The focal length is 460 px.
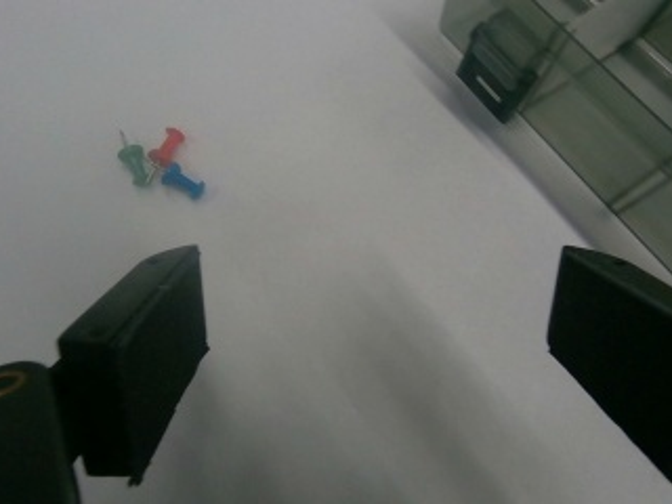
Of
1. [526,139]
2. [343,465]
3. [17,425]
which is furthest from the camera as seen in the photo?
[526,139]

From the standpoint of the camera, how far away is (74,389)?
0.210 ft

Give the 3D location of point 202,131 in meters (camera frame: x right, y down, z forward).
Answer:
(-0.049, -0.045, 0.168)

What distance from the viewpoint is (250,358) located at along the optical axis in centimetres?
14.2

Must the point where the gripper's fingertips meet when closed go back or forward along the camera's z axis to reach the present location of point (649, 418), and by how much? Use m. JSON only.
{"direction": "back", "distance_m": 0.041}

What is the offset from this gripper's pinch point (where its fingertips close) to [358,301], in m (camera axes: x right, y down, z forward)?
(-0.001, 0.010, 0.036)

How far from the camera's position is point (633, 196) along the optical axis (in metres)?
0.142

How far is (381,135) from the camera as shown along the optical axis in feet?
0.550

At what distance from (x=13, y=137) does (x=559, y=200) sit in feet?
0.652

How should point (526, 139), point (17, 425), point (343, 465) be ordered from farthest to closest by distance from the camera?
1. point (526, 139)
2. point (343, 465)
3. point (17, 425)

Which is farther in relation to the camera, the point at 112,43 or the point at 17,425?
the point at 112,43

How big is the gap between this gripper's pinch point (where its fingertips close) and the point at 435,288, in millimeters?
45

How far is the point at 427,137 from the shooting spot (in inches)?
6.59

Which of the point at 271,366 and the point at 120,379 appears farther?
the point at 271,366

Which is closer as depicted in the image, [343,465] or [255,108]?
[343,465]

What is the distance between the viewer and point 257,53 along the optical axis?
17.9cm

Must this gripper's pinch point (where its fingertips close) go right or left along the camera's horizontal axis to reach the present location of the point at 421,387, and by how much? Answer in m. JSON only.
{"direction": "right", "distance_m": 0.018}

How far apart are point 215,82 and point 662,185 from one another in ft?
0.504

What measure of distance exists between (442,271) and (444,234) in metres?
0.013

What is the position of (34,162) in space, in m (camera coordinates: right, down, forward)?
(-0.109, -0.032, 0.163)

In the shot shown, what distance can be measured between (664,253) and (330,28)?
145mm

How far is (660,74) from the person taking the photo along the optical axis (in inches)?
6.86

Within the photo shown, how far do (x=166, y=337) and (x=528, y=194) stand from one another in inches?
5.17

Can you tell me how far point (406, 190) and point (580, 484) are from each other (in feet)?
0.342

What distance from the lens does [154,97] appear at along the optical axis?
0.565ft

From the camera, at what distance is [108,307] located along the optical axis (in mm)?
71

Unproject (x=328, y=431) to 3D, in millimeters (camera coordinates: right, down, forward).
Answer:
(-2, 53, 136)
